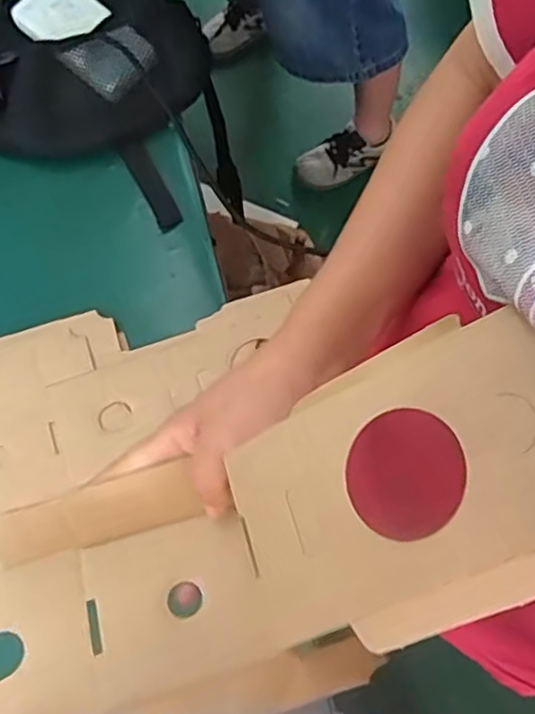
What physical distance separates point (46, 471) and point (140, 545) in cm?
20.9

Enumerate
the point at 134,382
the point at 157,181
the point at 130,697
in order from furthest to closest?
the point at 157,181 > the point at 134,382 > the point at 130,697

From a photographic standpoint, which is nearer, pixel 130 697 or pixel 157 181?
pixel 130 697

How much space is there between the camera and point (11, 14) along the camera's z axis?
0.691m

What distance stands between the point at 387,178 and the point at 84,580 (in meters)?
0.297

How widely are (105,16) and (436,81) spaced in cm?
40.5

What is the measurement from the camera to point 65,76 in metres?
0.663

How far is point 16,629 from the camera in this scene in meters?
0.393

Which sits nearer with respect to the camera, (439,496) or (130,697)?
(439,496)

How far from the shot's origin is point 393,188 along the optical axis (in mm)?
387

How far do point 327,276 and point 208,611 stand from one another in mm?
206

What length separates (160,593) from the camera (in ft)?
1.307

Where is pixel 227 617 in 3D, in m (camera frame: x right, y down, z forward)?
(-0.023, 0.149, 0.387)

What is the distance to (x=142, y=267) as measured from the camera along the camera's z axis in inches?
25.55

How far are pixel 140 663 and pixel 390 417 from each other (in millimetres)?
218

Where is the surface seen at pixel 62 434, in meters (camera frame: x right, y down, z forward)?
(-0.178, 0.068, 0.594)

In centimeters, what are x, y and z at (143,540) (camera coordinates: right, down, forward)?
(-7.4, 11.1, 41.0)

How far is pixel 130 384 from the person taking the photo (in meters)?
0.605

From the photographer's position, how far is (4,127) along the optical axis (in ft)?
2.234

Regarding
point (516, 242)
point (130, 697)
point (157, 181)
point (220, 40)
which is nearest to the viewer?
point (516, 242)

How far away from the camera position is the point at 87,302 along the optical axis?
638mm

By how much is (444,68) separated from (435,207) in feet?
0.287
